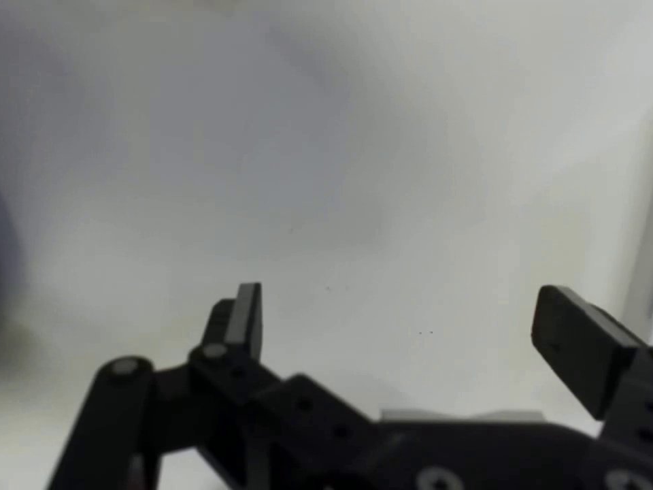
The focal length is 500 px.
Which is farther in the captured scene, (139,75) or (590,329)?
(139,75)

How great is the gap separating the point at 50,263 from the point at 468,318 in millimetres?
214

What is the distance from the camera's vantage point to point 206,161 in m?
0.211

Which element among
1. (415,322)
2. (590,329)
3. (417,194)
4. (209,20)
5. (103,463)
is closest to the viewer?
(103,463)

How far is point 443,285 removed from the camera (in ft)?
0.864

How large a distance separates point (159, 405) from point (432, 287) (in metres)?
0.183

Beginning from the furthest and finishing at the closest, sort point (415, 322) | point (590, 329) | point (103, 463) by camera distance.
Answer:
point (415, 322) → point (590, 329) → point (103, 463)

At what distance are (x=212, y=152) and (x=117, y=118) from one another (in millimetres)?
40

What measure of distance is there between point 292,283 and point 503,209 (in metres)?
0.108

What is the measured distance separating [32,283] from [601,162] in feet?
0.894

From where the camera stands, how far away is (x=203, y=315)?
25.2 centimetres

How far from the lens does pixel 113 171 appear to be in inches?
8.18

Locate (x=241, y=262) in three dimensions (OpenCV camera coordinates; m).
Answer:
(-0.041, 0.008, 0.239)

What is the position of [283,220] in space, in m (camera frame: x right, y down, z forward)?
(-0.020, -0.012, 0.231)

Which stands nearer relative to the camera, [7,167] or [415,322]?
[7,167]

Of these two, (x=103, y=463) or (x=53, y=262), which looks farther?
(x=53, y=262)

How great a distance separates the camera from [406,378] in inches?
11.62

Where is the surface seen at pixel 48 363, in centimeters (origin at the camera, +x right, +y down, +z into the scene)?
(-14.5, 6.2, 25.3)

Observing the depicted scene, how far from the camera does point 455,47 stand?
0.665 ft

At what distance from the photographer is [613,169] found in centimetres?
24.2

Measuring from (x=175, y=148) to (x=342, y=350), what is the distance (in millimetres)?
141

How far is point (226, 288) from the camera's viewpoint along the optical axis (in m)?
0.246

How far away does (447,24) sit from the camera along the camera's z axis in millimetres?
198
